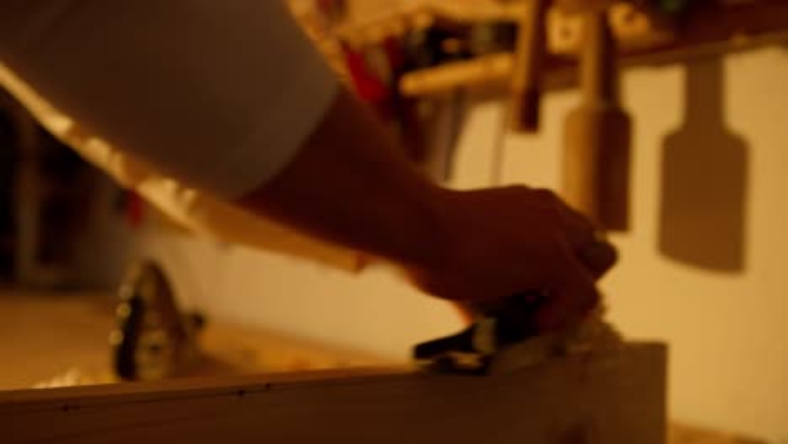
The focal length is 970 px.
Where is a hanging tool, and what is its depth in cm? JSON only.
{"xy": [598, 133], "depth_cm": 138.1}
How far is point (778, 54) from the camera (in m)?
1.43
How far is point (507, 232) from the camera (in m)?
0.97
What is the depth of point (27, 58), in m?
0.79
